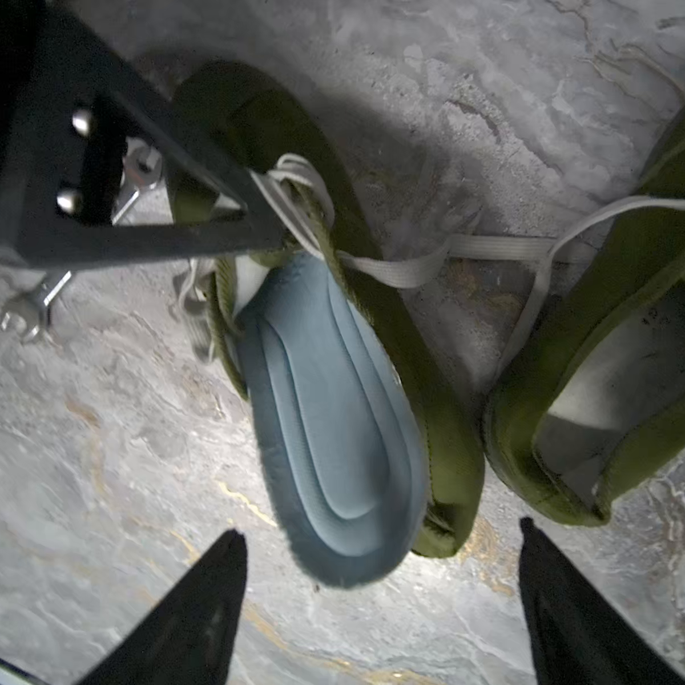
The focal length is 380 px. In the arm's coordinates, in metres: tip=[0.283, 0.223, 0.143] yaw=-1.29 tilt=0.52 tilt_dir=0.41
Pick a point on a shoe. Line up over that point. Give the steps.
Shoe: pixel (449, 456)
Spot straight below the gripper: (403, 438)
Error right in the image ≈ 0.023 m
Error up in the image ≈ 0.003 m
Image right, in the arm's axes = (cos(yaw), sin(yaw)) = (cos(-1.29), sin(-1.29)) = (0.277, -0.961)
Image up, in the arm's axes = (-sin(yaw), cos(yaw)) = (0.961, 0.277)
Move = error right * image right + error up * image up = 0.023 * (0.277, -0.961) + 0.003 * (0.961, 0.277) = (0.009, -0.021) m
Goal = tip + move = (0.283, 0.223) + (0.009, -0.021) = (0.292, 0.202) m
Length of the move = sqrt(0.009^2 + (-0.021)^2) = 0.023 m
Lined up before moving (within 0.02 m)? 0.023 >= 0.02, so no
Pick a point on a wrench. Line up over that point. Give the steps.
Wrench: pixel (31, 309)
Spot straight below the gripper: (403, 438)
Error right in the image ≈ -0.242 m
Error up in the image ≈ 0.073 m
Image right, in the arm's axes = (cos(yaw), sin(yaw)) = (cos(-1.29), sin(-1.29)) = (0.277, -0.961)
Image up, in the arm's axes = (-sin(yaw), cos(yaw)) = (0.961, 0.277)
Move = error right * image right + error up * image up = -0.242 * (0.277, -0.961) + 0.073 * (0.961, 0.277) = (0.003, 0.253) m
Goal = tip + move = (0.283, 0.223) + (0.003, 0.253) = (0.286, 0.476) m
Length of the move = sqrt(0.003^2 + 0.253^2) = 0.253 m
Lined up before moving (within 0.02 m)? 0.253 >= 0.02, so no
